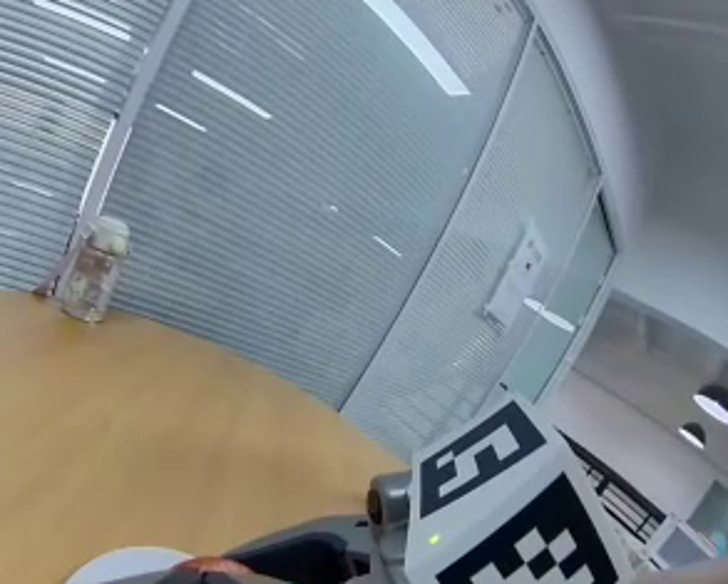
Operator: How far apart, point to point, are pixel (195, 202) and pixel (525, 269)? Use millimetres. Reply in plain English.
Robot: The estimated distance from pixel (525, 269) to pixel (195, 202) is 1599 mm.
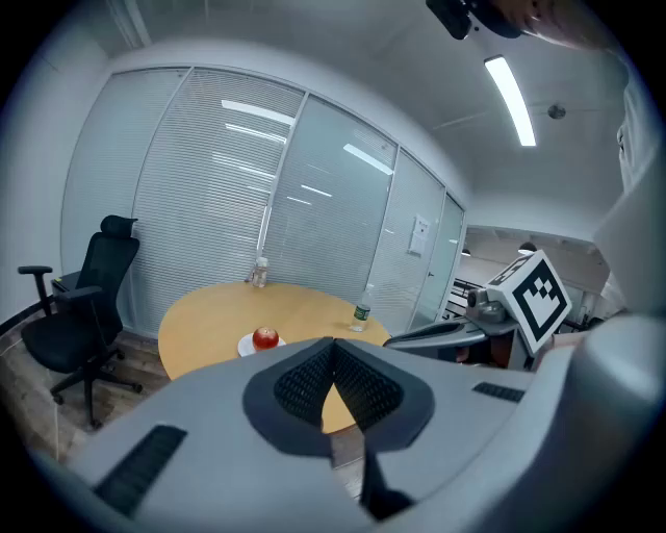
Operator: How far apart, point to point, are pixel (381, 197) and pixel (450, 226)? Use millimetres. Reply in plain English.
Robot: The estimated distance from pixel (450, 226) to pixel (381, 197) is 1611 mm.
